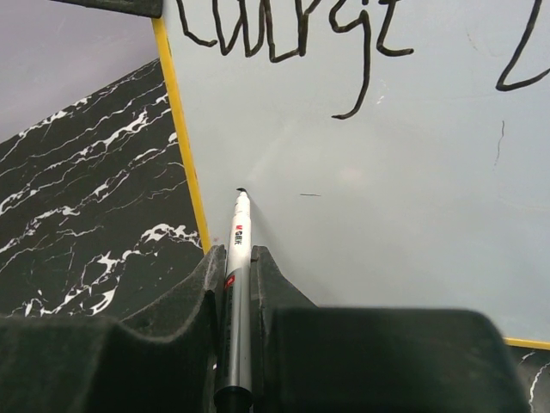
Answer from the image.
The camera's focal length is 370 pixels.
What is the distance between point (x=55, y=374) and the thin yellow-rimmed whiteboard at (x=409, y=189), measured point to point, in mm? 185
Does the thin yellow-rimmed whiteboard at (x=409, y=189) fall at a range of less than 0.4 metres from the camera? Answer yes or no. yes
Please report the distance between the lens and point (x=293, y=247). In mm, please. 232
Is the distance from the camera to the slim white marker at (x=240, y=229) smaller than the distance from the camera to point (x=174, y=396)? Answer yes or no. no
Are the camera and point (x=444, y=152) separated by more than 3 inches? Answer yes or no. yes
